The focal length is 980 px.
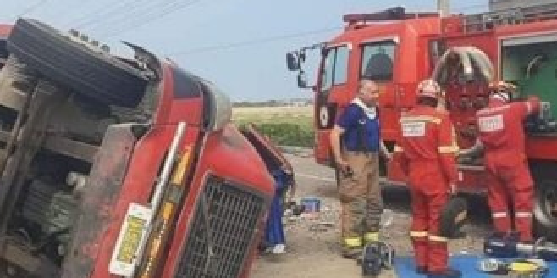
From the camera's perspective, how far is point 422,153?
27.4 feet

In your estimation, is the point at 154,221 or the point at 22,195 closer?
the point at 154,221

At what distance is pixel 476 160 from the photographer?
1075 cm

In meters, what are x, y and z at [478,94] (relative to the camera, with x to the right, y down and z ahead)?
(2.10, -0.48, 10.64)

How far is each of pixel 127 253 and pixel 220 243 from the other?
24.6 inches

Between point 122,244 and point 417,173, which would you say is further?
point 417,173

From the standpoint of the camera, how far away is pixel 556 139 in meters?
9.89

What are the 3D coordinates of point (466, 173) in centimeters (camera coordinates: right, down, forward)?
(203, 38, 1094)

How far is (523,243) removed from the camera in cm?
931

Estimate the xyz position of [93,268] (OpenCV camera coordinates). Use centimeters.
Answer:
(-88, 62, 464)

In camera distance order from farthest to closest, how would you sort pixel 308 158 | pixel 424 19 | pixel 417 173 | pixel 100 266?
pixel 308 158, pixel 424 19, pixel 417 173, pixel 100 266

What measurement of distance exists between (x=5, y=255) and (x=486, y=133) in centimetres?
551

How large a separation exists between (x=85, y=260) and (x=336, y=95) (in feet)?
28.8

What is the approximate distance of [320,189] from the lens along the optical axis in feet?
51.0

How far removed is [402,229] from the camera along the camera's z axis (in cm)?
1115

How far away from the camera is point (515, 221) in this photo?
9.66 metres

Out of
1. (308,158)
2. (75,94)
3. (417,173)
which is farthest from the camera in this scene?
(308,158)

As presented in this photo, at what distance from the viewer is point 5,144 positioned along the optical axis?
6.06m

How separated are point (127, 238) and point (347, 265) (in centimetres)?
442

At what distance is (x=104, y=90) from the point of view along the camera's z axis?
5.28 m

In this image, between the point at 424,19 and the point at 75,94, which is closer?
the point at 75,94

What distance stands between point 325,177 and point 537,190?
7.40m

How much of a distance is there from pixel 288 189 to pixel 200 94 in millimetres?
4273
